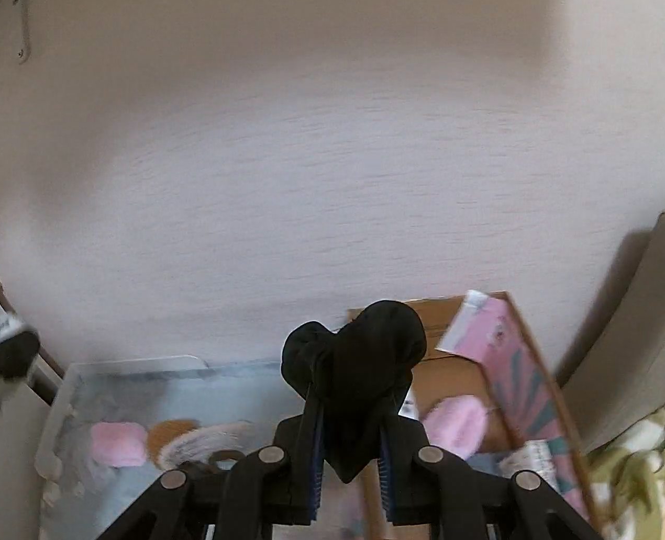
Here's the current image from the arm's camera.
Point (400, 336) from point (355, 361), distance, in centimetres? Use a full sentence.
Measured point to point, point (400, 336) and point (355, 361) are 2.0 cm apart.
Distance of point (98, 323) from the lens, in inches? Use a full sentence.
Seen from the camera, point (98, 323) lies at a depth of 12.6 in.
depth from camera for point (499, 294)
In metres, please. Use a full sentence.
Seen from the camera, point (499, 294) lies at a depth of 0.304 m.
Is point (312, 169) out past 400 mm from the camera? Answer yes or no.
no
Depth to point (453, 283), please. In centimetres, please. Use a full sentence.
In camera coordinates, point (453, 283) has a depth of 32.2 cm.
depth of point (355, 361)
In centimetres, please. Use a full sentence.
Point (355, 361) sits 10.2 cm from the camera.
